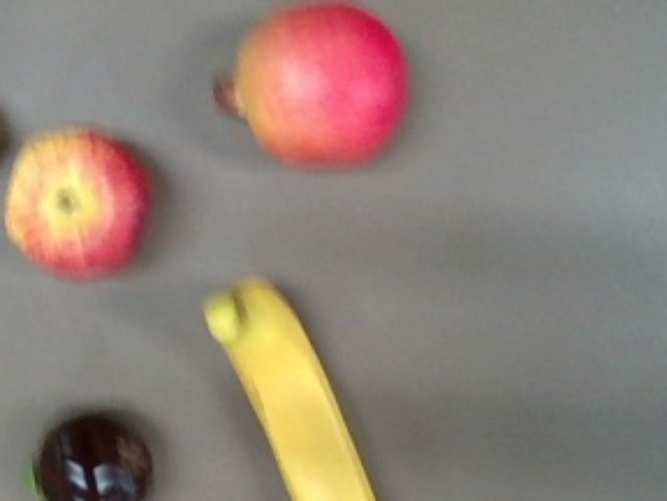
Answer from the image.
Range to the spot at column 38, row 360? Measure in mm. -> 458
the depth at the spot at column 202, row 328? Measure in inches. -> 18.4
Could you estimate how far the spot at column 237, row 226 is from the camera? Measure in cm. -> 46.4
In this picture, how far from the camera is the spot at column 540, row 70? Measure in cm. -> 47.4
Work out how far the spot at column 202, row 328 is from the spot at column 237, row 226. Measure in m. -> 0.056
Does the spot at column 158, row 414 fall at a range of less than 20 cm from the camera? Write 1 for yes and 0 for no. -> 0
